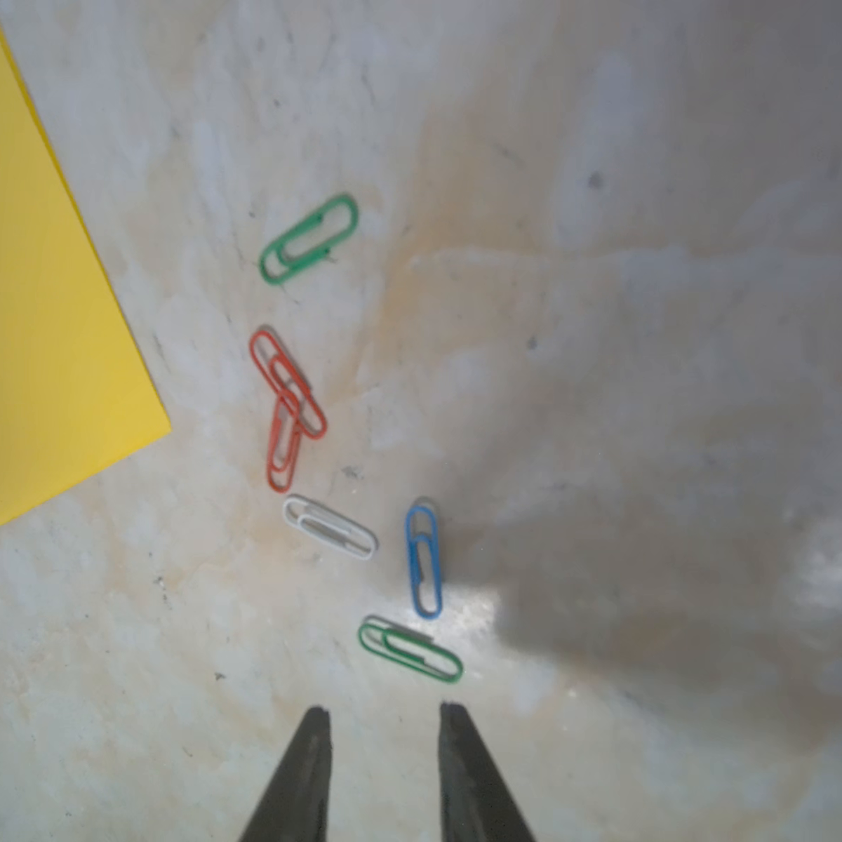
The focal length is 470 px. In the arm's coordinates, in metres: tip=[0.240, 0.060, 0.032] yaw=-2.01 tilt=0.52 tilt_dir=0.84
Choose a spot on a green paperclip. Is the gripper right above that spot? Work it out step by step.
Green paperclip: at (410, 649)
Spot straight below the gripper: (439, 640)
Offset right in the picture ≈ -0.008 m
Offset up in the picture ≈ -0.005 m
Picture right, in the arm's axes = (cos(yaw), sin(yaw)) = (cos(-2.01), sin(-2.01)) = (-0.425, -0.905)
Picture up, in the arm's axes = (-sin(yaw), cos(yaw)) = (0.905, -0.425)
Move = offset right × picture right + offset up × picture up = -0.008 × (-0.425, -0.905) + (-0.005) × (0.905, -0.425) = (-0.001, 0.009) m
Goal = tip + move = (0.240, 0.060) + (-0.001, 0.009) = (0.239, 0.069) m
Length of the move = √((-0.001)² + 0.009²) = 0.009 m
Lined up (within 0.02 m)? 0.009 < 0.02, so yes
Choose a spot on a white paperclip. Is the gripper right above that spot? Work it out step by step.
White paperclip: at (330, 526)
Spot straight below the gripper: (439, 640)
Offset right in the picture ≈ -0.029 m
Offset up in the picture ≈ 0.023 m
Picture right, in the arm's axes = (cos(yaw), sin(yaw)) = (cos(-2.01), sin(-2.01)) = (-0.425, -0.905)
Picture up, in the arm's axes = (-sin(yaw), cos(yaw)) = (0.905, -0.425)
Move = offset right × picture right + offset up × picture up = -0.029 × (-0.425, -0.905) + 0.023 × (0.905, -0.425) = (0.033, 0.016) m
Goal = tip + move = (0.240, 0.060) + (0.033, 0.016) = (0.273, 0.076) m
Length of the move = √(0.033² + 0.016²) = 0.037 m
Lined up (within 0.02 m)? 0.037 ≥ 0.02, so no
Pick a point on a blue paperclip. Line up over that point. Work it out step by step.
Blue paperclip: at (424, 562)
Spot straight below the gripper: (439, 640)
Offset right in the picture ≈ -0.004 m
Offset up in the picture ≈ 0.019 m
Picture right, in the arm's axes = (cos(yaw), sin(yaw)) = (cos(-2.01), sin(-2.01)) = (-0.425, -0.905)
Picture up, in the arm's axes = (-sin(yaw), cos(yaw)) = (0.905, -0.425)
Move = offset right × picture right + offset up × picture up = -0.004 × (-0.425, -0.905) + 0.019 × (0.905, -0.425) = (0.019, -0.004) m
Goal = tip + move = (0.240, 0.060) + (0.019, -0.004) = (0.259, 0.056) m
Length of the move = √(0.019² + (-0.004)²) = 0.019 m
Lined up before moving (within 0.02 m)? 0.019 < 0.02, so yes
